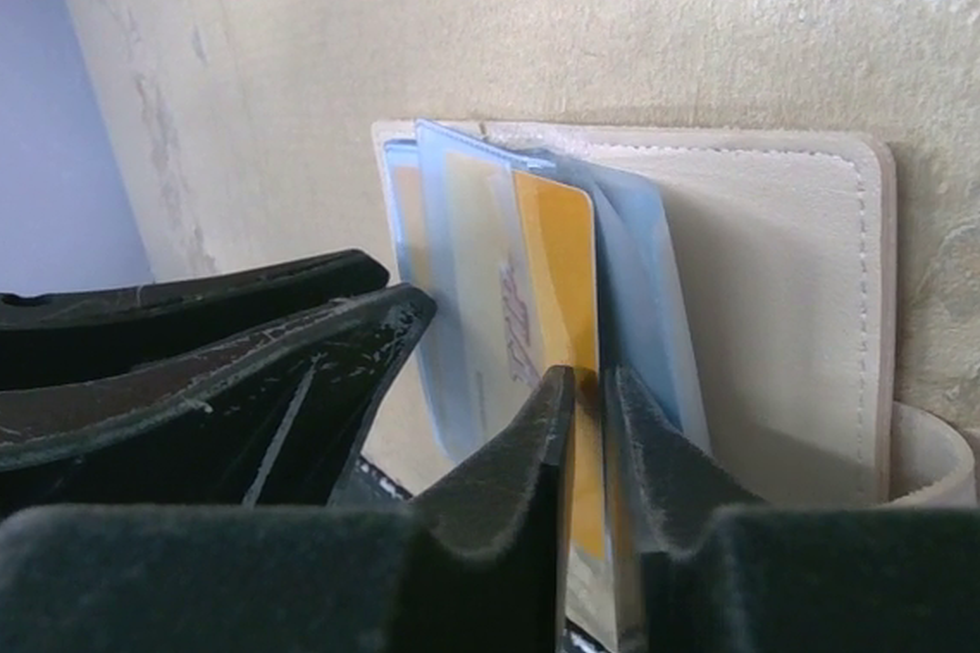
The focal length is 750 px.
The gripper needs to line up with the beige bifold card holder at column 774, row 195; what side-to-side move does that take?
Roughly 29 millimetres to the right.

